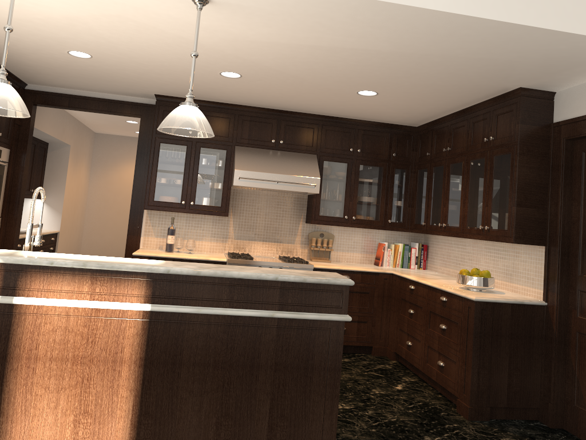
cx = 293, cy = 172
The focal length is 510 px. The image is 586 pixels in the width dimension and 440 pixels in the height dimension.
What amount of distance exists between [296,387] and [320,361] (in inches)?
6.8

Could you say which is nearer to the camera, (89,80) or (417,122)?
(89,80)

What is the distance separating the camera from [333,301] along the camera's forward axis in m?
2.65

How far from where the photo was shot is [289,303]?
2597 millimetres

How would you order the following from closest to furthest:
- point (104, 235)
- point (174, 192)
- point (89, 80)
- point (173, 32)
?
point (173, 32) → point (89, 80) → point (174, 192) → point (104, 235)

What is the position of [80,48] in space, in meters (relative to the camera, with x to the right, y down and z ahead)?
(-1.71, -0.99, 4.08)

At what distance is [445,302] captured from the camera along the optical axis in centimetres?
433

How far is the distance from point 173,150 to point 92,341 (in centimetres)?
327

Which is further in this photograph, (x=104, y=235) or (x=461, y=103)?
(x=104, y=235)

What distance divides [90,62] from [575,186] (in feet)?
13.6

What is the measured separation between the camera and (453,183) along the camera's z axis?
5040 millimetres

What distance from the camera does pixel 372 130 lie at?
593 cm

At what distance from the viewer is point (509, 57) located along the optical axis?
3.41m

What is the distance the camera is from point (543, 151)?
4.08m

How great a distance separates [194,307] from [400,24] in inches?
78.3

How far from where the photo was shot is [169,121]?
2.72 m

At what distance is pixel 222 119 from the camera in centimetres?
563

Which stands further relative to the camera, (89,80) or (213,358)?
(89,80)

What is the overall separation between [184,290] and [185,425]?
0.65m

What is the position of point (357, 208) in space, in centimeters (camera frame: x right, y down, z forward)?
(74, 42, 583)

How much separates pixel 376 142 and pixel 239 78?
6.78ft

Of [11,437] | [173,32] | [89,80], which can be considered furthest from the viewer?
[89,80]

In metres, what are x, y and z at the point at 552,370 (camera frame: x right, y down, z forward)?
(1.97, 1.50, 3.83)
